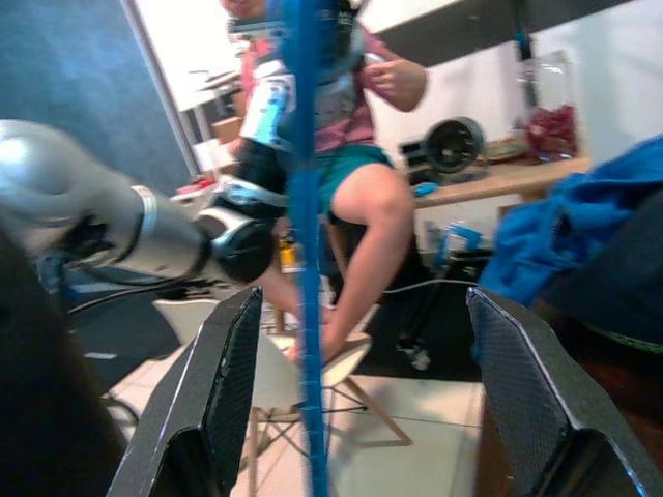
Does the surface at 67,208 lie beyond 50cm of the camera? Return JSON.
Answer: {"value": false}
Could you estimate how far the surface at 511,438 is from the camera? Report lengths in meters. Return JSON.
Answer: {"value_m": 0.08}
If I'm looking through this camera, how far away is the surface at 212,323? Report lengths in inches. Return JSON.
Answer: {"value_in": 3}
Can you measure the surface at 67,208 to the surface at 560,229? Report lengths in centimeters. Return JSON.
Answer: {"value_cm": 44}
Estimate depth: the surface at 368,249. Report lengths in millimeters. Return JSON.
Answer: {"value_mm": 972}
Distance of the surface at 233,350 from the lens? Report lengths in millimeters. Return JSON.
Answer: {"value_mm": 83}
